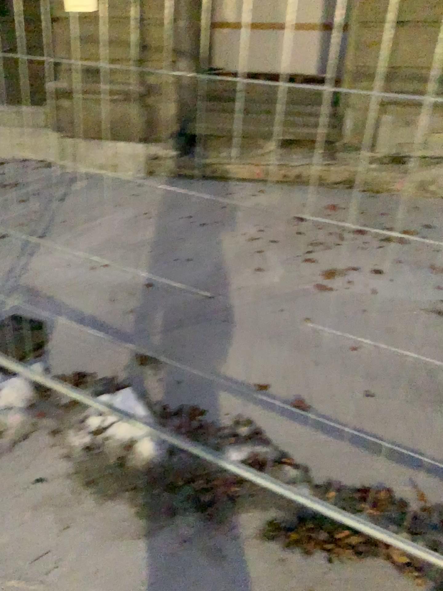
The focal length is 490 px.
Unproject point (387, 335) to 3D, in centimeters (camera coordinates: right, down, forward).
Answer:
(103, 28, 302)

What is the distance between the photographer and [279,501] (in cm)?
179

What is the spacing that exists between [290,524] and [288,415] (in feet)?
1.97

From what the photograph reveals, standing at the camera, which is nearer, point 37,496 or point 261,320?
point 37,496

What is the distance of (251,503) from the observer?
177 cm

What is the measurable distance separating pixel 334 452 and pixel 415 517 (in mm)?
384

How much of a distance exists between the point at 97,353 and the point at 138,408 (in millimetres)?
601

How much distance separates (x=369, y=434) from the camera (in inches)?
85.2

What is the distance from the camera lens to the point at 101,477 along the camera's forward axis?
6.02 ft

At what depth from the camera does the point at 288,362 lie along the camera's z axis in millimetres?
2680

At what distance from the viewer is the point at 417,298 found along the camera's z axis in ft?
11.4

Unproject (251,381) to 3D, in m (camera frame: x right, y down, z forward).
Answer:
(0.16, 0.47, 2.48)

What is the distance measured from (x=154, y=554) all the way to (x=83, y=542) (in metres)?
0.24

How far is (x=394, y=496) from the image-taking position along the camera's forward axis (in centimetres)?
185

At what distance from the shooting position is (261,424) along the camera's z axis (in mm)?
2178

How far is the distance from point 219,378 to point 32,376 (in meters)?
0.89

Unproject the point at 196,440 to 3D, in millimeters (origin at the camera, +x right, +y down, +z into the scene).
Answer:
(-101, 627, 2012)

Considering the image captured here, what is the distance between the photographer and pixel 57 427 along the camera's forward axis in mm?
2076

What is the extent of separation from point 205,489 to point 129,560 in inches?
14.8
